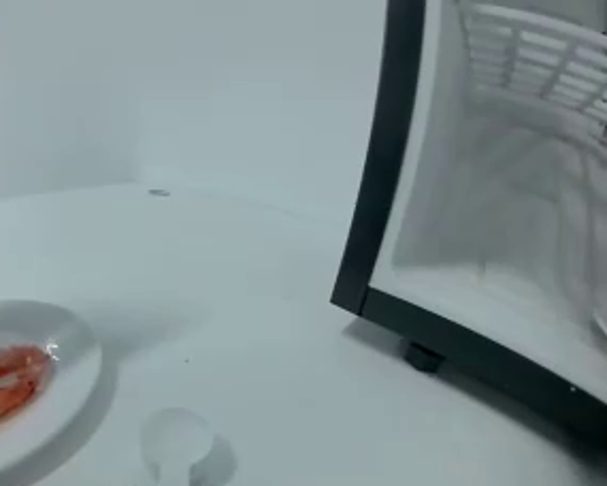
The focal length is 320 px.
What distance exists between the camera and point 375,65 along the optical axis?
529mm

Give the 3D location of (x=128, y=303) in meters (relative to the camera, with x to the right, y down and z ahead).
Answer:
(-0.137, 0.044, 0.229)

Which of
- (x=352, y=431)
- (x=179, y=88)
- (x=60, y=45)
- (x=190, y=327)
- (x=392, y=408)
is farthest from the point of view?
(x=60, y=45)

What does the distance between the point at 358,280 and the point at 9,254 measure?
1.247 ft

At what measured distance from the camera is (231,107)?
671mm

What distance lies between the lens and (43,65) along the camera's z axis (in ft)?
3.471

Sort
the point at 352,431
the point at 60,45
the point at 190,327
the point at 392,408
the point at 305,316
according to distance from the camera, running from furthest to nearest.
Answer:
the point at 60,45 > the point at 305,316 > the point at 190,327 > the point at 392,408 > the point at 352,431

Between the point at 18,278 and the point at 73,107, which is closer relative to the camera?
the point at 18,278

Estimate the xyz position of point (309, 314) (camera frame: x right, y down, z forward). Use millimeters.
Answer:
(7, 58, 271)

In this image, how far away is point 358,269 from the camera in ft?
0.701

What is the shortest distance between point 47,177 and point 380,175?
155.9 centimetres

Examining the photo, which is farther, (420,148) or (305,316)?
(305,316)

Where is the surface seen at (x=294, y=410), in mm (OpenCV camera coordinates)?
(0, 88, 162)

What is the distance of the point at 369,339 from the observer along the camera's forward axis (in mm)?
249

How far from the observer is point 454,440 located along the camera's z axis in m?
0.167

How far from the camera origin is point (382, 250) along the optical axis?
0.206 meters

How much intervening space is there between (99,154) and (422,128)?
42.03 inches

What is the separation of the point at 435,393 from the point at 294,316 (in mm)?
118

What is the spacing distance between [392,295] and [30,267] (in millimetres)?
339

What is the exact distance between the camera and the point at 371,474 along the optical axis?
133 mm

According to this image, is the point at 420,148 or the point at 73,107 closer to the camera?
the point at 420,148

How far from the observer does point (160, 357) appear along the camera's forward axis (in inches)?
6.97

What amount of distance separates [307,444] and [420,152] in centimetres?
16.2
